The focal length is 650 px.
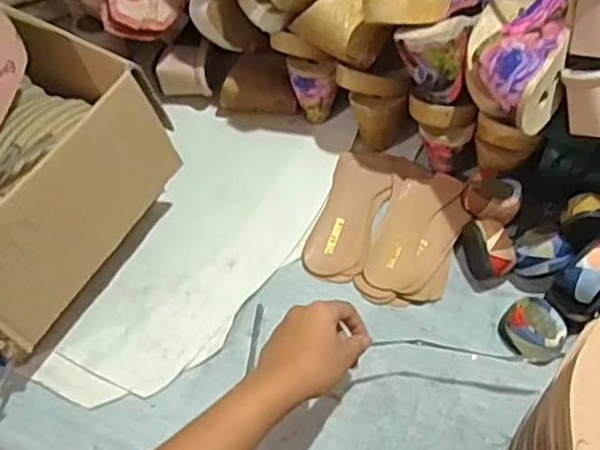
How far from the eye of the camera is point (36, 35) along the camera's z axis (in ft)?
1.99

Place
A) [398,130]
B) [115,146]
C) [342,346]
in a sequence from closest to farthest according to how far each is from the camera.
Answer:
1. [342,346]
2. [115,146]
3. [398,130]

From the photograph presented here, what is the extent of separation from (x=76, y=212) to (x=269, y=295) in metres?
0.20

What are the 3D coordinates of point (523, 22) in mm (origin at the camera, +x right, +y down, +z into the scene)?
(206, -187, 580)

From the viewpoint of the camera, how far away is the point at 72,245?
0.57 metres

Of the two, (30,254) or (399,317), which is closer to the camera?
(30,254)

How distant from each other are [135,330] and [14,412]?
4.76 inches

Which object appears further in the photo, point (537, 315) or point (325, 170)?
point (325, 170)

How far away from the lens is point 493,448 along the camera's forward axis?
57.9 cm

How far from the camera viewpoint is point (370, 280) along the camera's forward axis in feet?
2.20

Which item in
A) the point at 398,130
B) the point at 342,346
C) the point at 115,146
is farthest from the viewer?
the point at 398,130

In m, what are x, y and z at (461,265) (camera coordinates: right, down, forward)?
(0.174, 0.044, 0.681)

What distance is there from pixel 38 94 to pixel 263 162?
24.3 centimetres

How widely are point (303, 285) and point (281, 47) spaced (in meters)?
0.26

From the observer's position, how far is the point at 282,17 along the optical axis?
671 mm

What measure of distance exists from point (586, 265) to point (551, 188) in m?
0.13

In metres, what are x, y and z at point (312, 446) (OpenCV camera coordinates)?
(0.012, 0.198, 0.582)

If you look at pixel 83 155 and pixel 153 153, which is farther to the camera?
pixel 153 153

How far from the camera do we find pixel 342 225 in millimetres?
704

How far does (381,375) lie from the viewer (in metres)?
0.62

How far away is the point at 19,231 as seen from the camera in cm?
52.8

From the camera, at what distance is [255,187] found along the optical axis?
734mm

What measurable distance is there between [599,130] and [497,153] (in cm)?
12.3
